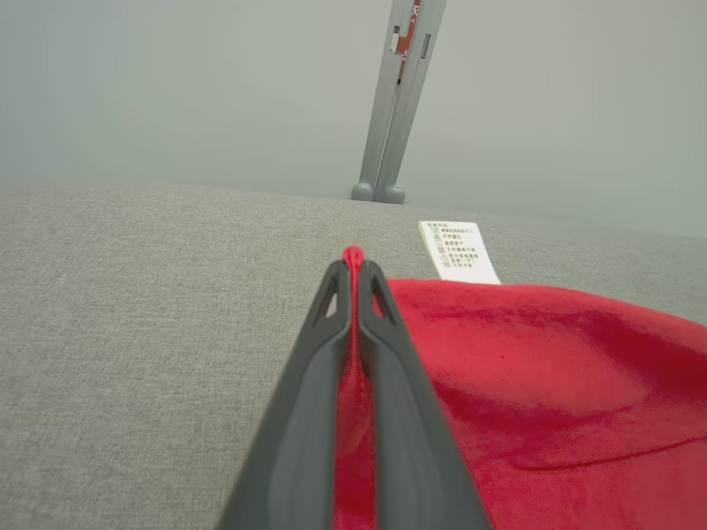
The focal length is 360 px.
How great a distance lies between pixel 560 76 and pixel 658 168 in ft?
1.04

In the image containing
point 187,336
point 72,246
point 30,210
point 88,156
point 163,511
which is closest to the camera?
point 163,511

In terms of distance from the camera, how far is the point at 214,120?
0.58m

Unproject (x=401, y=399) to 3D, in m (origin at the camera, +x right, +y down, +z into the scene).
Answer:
(0.009, 0.024, 0.066)

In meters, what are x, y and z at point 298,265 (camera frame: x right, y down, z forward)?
(-0.041, 0.000, 0.268)

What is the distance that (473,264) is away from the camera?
308 millimetres

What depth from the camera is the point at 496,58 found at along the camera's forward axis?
1.834 ft

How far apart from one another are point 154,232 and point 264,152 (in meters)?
0.39

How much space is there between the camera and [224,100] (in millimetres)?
566

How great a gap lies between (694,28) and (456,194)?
1.487 feet

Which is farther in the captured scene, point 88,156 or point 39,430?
point 88,156

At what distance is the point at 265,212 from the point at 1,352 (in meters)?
0.20

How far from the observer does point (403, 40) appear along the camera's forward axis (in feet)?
1.75

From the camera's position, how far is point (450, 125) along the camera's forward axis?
24.61 inches

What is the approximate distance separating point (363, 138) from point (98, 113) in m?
0.45

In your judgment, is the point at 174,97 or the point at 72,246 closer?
the point at 72,246

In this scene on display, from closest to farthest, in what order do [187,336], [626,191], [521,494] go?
[521,494] → [187,336] → [626,191]

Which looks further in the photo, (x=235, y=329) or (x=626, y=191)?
(x=626, y=191)

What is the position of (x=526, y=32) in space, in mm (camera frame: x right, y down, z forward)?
(267, -360, 538)

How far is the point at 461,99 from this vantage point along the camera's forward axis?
0.60 m

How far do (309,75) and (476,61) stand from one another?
26.6 cm

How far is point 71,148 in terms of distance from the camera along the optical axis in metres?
0.59

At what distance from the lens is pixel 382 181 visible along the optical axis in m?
0.69
